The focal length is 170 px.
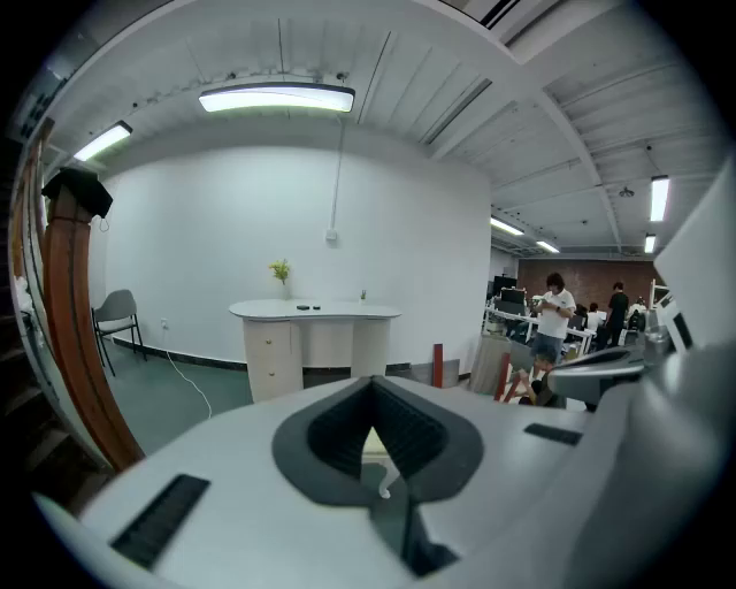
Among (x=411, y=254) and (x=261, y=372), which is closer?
(x=261, y=372)

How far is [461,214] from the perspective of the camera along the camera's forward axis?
171.8 cm

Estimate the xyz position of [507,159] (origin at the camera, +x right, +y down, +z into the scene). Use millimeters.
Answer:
(1620, -1592, 1396)

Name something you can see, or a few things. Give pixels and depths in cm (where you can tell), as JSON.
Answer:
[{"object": "dressing table", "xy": [314, 335], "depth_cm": 148.6}, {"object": "stool", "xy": [373, 443]}]

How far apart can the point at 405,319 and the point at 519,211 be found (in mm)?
3165

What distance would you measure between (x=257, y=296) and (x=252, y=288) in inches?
3.08

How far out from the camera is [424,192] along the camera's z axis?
1580 millimetres

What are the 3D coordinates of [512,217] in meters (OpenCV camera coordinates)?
(2.950, -1.592, 2.818)

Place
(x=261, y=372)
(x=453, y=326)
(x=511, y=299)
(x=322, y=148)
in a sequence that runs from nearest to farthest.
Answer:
(x=261, y=372) < (x=322, y=148) < (x=453, y=326) < (x=511, y=299)

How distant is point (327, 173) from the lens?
4.381 feet

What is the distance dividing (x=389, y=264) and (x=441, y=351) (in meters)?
1.130

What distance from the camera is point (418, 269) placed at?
164.9cm

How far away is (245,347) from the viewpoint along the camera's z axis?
3.101ft

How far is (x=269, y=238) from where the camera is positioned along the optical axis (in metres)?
1.291

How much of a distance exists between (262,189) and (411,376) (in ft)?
7.385

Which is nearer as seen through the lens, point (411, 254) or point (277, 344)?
point (277, 344)

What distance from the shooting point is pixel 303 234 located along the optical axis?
4.454 ft

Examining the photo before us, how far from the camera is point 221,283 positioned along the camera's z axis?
122.4 cm
